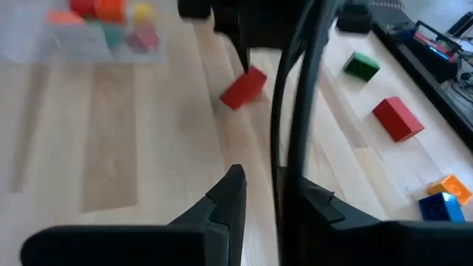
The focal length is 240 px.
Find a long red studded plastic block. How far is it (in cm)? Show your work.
Pixel: (400, 122)
Endpoints: (381, 101), (411, 136)
Size in pixels = sqrt((411 - 381)^2 + (136 - 101)^2) = 46 px
Real size ≈ 6.4 cm
Distance = focal length * real size / size in pixels = 240 * 6.4 / 46 = 33.4 cm
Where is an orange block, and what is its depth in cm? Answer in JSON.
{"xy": [448, 185], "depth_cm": 29.3}
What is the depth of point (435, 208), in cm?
27.3
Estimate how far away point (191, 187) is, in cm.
23.7
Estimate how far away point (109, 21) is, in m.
0.324
